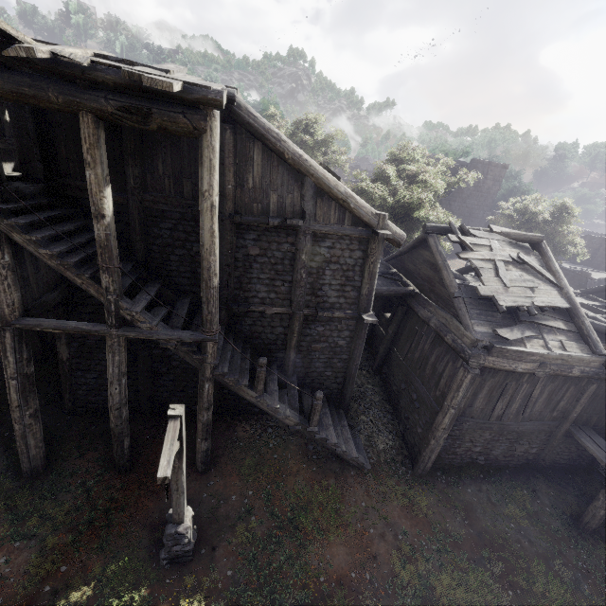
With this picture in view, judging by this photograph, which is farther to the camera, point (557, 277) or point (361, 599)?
point (557, 277)

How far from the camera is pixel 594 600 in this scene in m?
8.55

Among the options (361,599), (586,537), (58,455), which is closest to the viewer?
(361,599)

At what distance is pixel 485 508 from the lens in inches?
414

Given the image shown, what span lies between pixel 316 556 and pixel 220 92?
11563mm

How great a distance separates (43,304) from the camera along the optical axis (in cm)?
811

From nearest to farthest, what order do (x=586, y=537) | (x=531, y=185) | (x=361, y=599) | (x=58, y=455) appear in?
1. (x=361, y=599)
2. (x=58, y=455)
3. (x=586, y=537)
4. (x=531, y=185)

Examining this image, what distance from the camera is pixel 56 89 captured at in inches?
220

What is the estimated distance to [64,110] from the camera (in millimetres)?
5805

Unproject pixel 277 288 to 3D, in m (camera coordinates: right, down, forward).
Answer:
(-0.84, -0.49, 10.15)

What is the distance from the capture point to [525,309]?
10.4 meters

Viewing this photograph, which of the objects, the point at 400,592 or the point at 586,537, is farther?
the point at 586,537

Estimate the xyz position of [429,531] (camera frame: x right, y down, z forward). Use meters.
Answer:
(3.99, 7.22, 9.56)

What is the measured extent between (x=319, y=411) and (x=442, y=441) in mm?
4624

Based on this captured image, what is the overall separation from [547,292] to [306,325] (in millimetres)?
9175

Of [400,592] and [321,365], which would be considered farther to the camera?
[321,365]

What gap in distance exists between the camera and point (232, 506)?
9242 millimetres

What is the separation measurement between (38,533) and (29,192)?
28.1 ft

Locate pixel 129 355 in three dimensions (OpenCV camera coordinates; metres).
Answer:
(-5.96, 1.80, 10.39)

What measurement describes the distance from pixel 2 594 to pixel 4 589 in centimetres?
8

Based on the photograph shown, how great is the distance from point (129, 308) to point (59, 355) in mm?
4789

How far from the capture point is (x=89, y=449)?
32.3ft

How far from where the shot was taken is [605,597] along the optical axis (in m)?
8.55
